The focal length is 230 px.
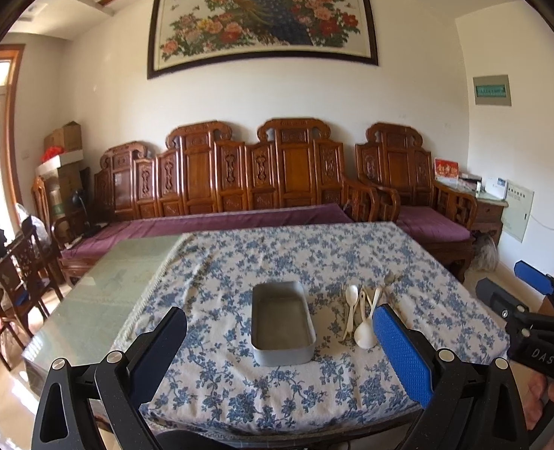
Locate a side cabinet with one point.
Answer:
[490,209]

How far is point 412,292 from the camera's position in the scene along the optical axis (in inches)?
21.60

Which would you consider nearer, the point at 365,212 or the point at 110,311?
the point at 110,311

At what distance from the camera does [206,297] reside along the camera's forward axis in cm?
58.7

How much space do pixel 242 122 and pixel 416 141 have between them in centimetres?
137.7

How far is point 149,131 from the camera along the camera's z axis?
1.543m

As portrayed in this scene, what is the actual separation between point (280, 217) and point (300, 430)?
123.6 centimetres

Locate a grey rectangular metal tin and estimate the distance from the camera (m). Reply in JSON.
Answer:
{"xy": [283, 322], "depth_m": 0.494}

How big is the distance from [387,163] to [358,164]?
0.242 meters

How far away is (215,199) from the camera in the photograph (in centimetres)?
162.6

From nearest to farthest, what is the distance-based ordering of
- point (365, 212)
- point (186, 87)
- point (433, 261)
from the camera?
point (433, 261)
point (365, 212)
point (186, 87)

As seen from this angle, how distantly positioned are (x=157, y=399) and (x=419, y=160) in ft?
6.794

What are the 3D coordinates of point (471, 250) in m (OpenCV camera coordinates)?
(1.301, 0.141, 1.129)

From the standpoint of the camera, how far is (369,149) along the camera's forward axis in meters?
1.585

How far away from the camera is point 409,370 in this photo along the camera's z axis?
0.068 metres

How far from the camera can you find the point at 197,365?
38.0 cm

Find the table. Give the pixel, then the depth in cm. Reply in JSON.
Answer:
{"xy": [104, 288], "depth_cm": 61.3}

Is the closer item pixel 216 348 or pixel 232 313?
pixel 216 348

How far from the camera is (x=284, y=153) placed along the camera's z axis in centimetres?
158.8

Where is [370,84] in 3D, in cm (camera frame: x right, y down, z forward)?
(71.4, -111.7, 145.5)
